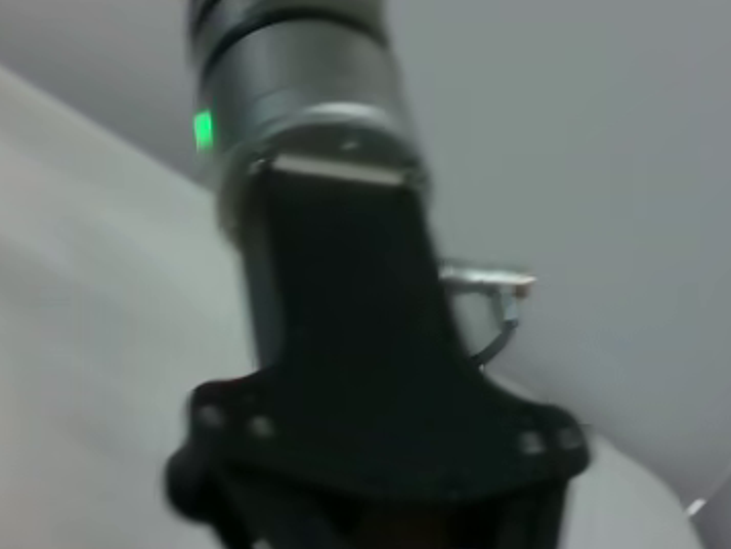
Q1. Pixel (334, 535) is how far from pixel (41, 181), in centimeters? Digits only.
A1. 49.5

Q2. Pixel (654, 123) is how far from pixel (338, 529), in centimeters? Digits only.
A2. 63.2

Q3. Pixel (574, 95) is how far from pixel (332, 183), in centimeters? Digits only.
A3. 52.4

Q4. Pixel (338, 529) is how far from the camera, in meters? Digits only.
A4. 0.250

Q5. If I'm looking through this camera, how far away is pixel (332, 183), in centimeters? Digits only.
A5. 32.6

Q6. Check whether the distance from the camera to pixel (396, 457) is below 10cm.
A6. No.

